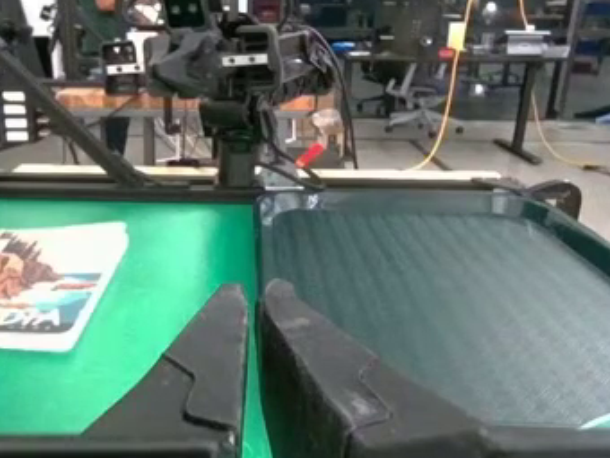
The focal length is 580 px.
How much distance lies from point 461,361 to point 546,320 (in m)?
0.110

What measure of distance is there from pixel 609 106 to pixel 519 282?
17.401 feet

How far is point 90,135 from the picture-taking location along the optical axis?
0.740 metres

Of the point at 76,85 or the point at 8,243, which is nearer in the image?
the point at 8,243

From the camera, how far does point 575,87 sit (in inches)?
202.55

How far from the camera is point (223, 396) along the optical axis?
0.213ft

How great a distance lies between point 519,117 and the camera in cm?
457.6

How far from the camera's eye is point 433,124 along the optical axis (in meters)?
4.767

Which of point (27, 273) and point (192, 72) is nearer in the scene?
point (27, 273)

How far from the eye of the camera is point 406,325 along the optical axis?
19.06 inches

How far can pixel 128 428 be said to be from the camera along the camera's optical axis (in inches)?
2.24

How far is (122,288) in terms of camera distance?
514 mm

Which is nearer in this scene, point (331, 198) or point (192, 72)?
point (192, 72)

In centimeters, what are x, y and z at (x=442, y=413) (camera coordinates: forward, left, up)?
(6.5, -1.4, -1.9)

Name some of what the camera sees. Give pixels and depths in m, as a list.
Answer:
- tray [478,291]: 0.556 m

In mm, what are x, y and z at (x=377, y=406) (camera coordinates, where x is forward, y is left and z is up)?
(65, -7, -19)

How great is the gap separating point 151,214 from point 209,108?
0.151 metres

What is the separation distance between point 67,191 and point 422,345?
20.20 inches
